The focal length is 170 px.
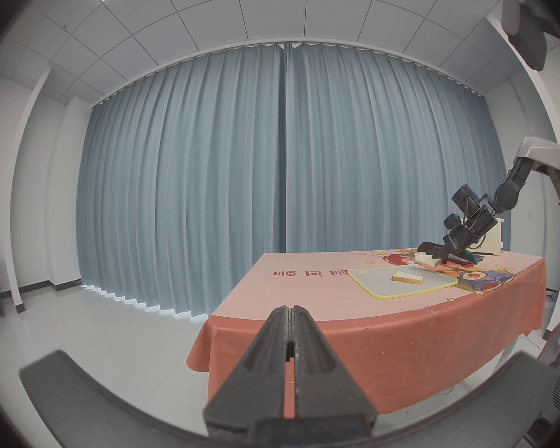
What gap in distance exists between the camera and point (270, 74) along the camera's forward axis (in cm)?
128.2

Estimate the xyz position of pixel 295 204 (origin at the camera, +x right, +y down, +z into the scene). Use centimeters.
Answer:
(11.5, -15.0, 127.4)

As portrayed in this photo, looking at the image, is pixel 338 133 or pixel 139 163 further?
pixel 139 163

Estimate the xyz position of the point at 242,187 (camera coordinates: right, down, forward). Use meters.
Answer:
(-0.303, -0.292, 1.321)

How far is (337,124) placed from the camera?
49.29 inches

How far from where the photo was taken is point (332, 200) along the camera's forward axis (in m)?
1.273

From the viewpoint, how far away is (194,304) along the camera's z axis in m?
1.357

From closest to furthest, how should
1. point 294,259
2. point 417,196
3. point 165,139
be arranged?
point 294,259, point 417,196, point 165,139

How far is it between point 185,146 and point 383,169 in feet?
5.726

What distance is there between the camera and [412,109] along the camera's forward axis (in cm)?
118.5

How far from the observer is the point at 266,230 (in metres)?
1.288

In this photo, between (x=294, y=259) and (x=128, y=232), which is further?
(x=128, y=232)

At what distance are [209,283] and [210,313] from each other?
0.298 meters

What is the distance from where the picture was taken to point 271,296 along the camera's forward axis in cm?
33.1

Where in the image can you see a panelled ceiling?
(298, 8)

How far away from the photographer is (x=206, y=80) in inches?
52.32

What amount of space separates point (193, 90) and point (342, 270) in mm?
2063

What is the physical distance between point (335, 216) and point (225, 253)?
3.033 feet
